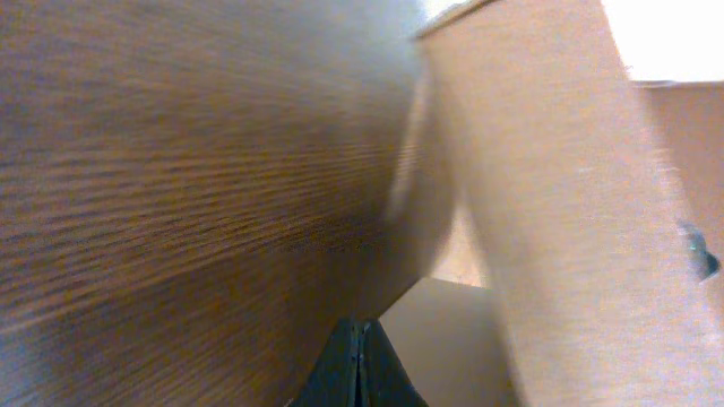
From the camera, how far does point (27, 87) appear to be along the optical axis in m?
0.067

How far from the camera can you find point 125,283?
0.283ft

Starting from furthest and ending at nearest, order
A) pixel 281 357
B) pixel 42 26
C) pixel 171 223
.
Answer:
1. pixel 281 357
2. pixel 171 223
3. pixel 42 26

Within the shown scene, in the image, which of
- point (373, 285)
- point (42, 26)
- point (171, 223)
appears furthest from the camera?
point (373, 285)

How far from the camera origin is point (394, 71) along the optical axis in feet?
0.701

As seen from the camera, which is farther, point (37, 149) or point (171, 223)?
point (171, 223)

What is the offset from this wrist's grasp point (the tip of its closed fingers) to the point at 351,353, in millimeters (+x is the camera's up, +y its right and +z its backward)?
(4, -1, 22)

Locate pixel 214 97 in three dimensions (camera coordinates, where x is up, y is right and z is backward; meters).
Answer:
(0.030, -0.042, -0.104)

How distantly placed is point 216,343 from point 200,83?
0.077 metres

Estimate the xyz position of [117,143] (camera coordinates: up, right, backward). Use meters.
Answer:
(0.014, -0.055, -0.082)

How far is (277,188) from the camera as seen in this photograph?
13.2cm

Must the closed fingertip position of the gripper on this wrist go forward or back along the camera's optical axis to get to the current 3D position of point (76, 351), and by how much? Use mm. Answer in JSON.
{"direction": "back", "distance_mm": 17}

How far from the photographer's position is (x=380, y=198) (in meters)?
0.215

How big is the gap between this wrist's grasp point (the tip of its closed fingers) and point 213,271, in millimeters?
48

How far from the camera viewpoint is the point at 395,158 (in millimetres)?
229

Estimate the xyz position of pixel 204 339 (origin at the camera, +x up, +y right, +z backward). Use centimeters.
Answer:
(-4.0, -4.7, -10.9)

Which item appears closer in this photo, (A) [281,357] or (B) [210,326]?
(B) [210,326]

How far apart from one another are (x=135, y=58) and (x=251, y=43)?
0.129ft

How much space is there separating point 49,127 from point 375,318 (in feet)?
0.617

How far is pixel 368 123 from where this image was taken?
0.625 ft

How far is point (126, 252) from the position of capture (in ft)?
0.281

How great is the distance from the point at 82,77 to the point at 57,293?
4.4 cm

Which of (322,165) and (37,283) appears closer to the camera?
(37,283)

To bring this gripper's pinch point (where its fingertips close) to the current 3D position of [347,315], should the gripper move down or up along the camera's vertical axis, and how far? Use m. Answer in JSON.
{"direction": "down", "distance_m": 0.024}

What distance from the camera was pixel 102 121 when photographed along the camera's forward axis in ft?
0.257

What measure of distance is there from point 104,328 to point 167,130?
49 millimetres

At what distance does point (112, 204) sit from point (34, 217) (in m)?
0.014
